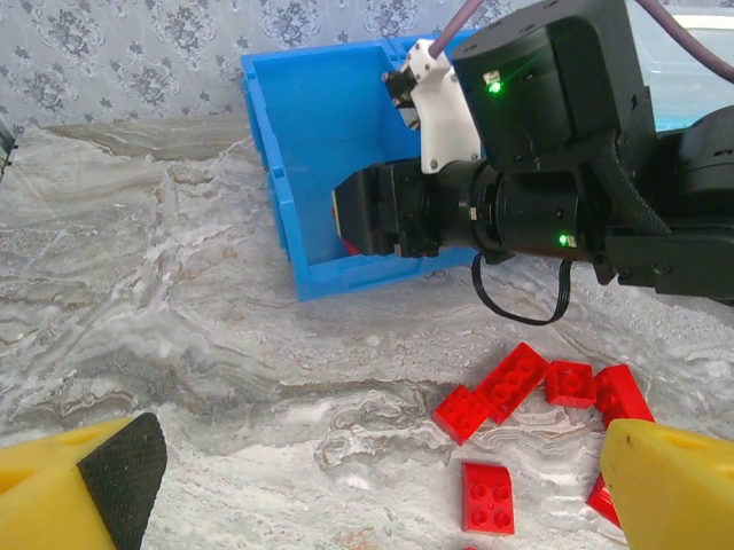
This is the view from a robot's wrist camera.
Please give the horizontal and the vertical move that line up the jaws with the red lego at column 487, row 486. [cm] Return JSON. Count left and down as positive. Answer: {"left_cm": -7.8, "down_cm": 19.8}
find the forward offset of the red lego at column 487, row 486 from the fingertips along the approach axis
[cm] Return JSON. Answer: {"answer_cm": 15.2}
